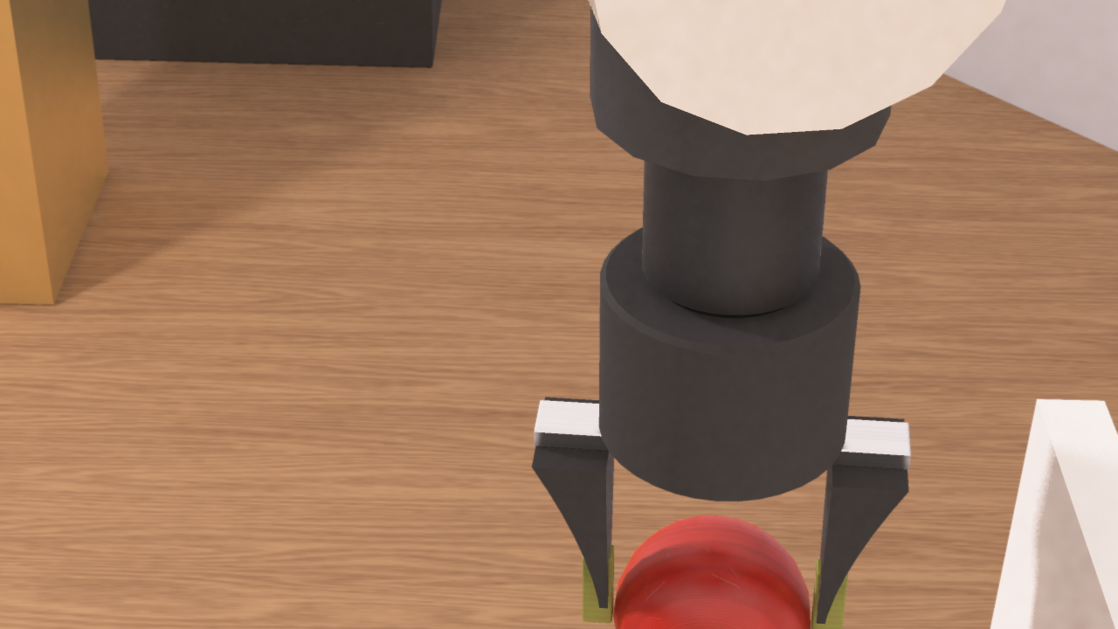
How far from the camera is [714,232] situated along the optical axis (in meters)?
0.483

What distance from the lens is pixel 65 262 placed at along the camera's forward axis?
9.108 ft

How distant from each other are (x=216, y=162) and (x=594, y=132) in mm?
625

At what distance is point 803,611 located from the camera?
58.1 cm

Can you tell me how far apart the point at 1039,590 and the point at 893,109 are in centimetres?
280.0

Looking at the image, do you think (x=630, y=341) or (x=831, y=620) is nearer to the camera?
(x=630, y=341)

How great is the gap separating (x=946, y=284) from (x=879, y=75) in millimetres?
2453

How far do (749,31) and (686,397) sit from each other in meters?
0.119

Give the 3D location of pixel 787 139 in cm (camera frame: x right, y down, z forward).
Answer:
(5.4, -4.1, 45.2)

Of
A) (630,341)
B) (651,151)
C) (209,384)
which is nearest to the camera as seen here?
(651,151)

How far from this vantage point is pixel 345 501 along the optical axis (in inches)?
93.57

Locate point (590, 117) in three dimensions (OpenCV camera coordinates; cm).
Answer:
(5.4, -33.4, 323.8)

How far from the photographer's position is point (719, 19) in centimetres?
41.4

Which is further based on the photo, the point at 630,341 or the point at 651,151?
the point at 630,341

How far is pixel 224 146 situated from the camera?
3.123 metres

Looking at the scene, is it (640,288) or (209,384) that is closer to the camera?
(640,288)

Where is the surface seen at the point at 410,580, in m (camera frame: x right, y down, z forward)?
(-0.175, 0.314, 2.258)

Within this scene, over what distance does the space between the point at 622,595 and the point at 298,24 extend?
2.846m

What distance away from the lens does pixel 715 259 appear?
1.600ft

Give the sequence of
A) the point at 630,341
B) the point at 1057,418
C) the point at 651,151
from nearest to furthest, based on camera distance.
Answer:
the point at 651,151 < the point at 630,341 < the point at 1057,418

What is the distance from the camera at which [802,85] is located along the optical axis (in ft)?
1.397

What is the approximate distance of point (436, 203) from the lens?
2.988 meters

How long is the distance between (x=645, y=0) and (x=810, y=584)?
1921 millimetres
